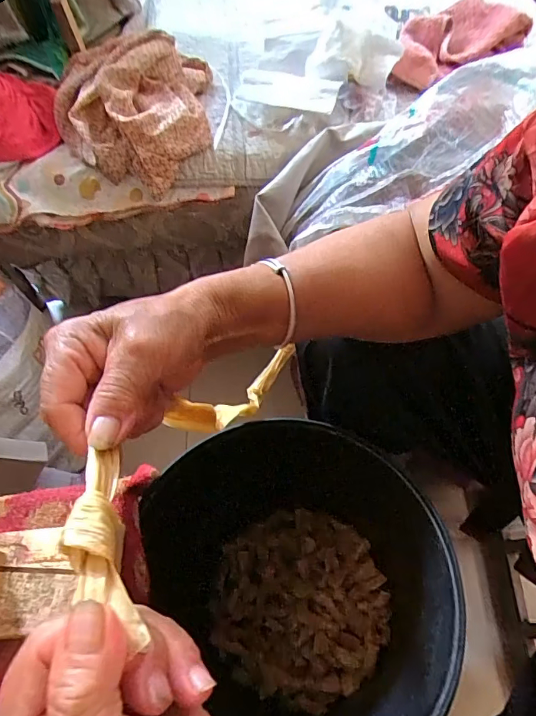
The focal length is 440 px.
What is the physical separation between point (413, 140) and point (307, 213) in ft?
0.504

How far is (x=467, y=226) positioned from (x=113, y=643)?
10.93 inches

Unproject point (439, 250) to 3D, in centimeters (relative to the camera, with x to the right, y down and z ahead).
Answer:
(11.9, -7.4, 30.6)

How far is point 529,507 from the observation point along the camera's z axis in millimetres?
253

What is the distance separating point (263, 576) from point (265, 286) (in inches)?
20.96

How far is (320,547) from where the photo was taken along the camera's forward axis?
26.06 inches

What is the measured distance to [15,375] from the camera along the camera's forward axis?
69.0 centimetres

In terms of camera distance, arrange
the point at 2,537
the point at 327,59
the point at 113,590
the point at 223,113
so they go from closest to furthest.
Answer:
the point at 113,590 < the point at 2,537 < the point at 327,59 < the point at 223,113

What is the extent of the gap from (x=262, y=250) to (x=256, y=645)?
0.561 metres

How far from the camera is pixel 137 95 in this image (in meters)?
0.645

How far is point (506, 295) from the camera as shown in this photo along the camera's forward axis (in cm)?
24.6

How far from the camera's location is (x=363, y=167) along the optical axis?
20.30 inches

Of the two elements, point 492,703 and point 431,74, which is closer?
point 492,703

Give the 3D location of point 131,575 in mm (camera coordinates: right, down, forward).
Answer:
(-110, 175, 354)

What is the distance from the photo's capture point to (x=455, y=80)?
46.2 cm

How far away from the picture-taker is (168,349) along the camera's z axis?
230mm

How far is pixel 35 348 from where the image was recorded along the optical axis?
28.76 inches

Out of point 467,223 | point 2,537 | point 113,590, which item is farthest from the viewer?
point 2,537

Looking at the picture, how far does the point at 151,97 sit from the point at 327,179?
30.9 cm

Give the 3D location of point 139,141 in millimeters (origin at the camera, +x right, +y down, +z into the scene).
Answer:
(-177, -299, 610)

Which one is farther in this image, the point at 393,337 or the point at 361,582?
the point at 361,582

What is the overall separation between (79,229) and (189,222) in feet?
0.563

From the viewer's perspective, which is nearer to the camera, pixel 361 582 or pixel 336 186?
pixel 336 186
